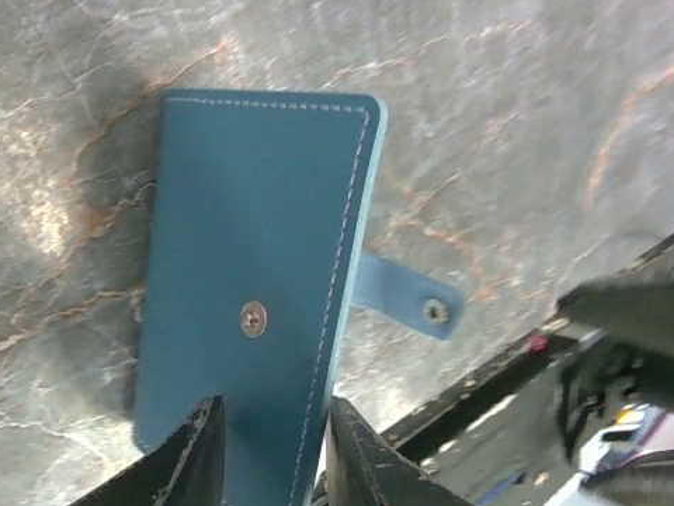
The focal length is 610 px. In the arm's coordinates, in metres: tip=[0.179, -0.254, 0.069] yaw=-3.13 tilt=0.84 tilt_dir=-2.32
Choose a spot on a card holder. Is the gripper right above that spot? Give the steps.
Card holder: at (260, 250)
Spot straight below the gripper: (273, 412)
Error right in the image ≈ 0.001 m
Error up in the image ≈ 0.039 m
Image right, in the arm's axes = (cos(yaw), sin(yaw)) = (cos(-3.13), sin(-3.13)) = (-1.000, -0.012)
Image up, in the arm's axes = (-sin(yaw), cos(yaw)) = (0.012, -1.000)
Move = error right × image right + error up × image up = 0.001 × (-1.000, -0.012) + 0.039 × (0.012, -1.000) = (-0.001, -0.039) m
New position = tip + move = (0.179, -0.254) + (-0.001, -0.039) = (0.178, -0.293) m
Length of the move = √((-0.001)² + (-0.039)²) = 0.039 m
Lined up (within 0.02 m)? 0.039 ≥ 0.02, so no
